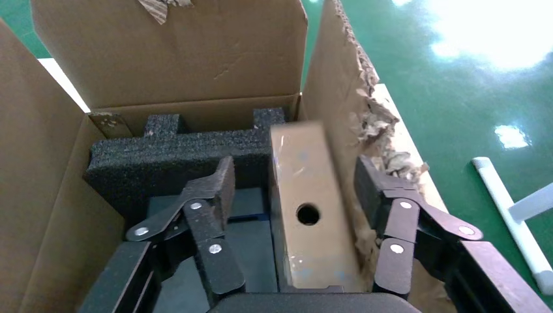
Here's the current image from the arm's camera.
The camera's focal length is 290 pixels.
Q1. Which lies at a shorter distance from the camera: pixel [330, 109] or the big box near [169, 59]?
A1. pixel [330, 109]

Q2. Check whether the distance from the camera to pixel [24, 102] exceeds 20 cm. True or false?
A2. true

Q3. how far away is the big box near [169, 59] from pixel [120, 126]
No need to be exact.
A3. approximately 13 cm

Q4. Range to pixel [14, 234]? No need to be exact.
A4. approximately 23 cm

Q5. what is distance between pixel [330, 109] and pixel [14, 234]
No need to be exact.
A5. approximately 29 cm

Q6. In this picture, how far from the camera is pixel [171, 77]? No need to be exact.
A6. approximately 33 cm

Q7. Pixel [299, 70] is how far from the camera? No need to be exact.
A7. approximately 35 cm

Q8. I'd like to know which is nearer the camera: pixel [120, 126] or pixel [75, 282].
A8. pixel [75, 282]

